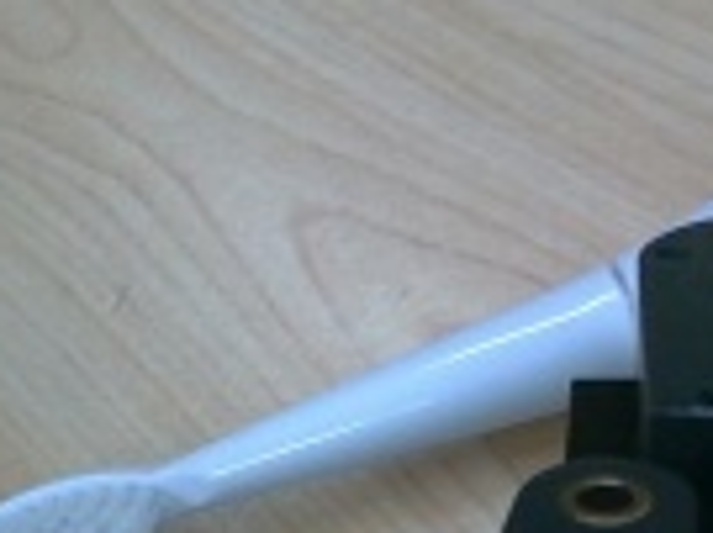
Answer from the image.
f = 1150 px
Depth estimate for the spot at pixel (39, 139), please.
0.190 m

What distance separates the spot at pixel (435, 298) from the camera?
0.158 m

depth of the spot at pixel (594, 97)
0.168 m

What is the depth value of the spot at pixel (129, 2)?
0.201 m

